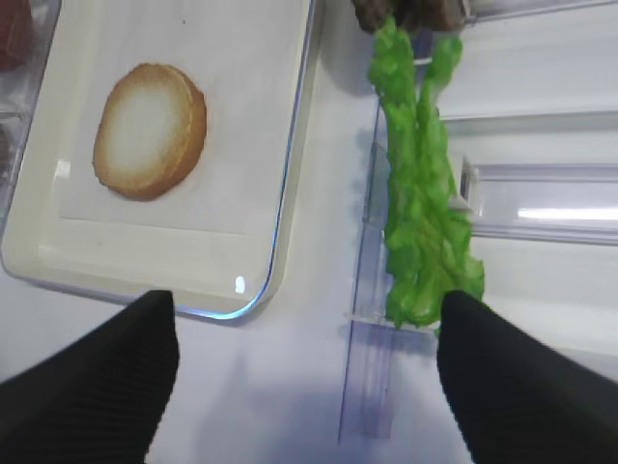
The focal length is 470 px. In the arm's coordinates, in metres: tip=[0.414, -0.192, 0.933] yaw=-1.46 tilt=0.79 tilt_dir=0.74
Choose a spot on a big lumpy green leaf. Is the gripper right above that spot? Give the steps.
Big lumpy green leaf: at (428, 236)
Spot straight below the gripper: (395, 319)
Gap right in the picture ≈ 0.024 m
Gap up in the picture ≈ 0.024 m
Picture right, in the arm's axes = (cos(yaw), sin(yaw)) = (cos(-1.46), sin(-1.46)) = (0.111, -0.994)
Picture up, in the arm's axes = (-sin(yaw), cos(yaw)) = (0.994, 0.111)
Move = gap right × picture right + gap up × picture up = 0.024 × (0.111, -0.994) + 0.024 × (0.994, 0.111) = (0.027, -0.021) m
New position = tip + move = (0.414, -0.192) + (0.027, -0.021) = (0.441, -0.213) m
Length of the move = √(0.027² + (-0.021)²) = 0.034 m
Lined up (within 0.02 m)? 0.034 ≥ 0.02, so no
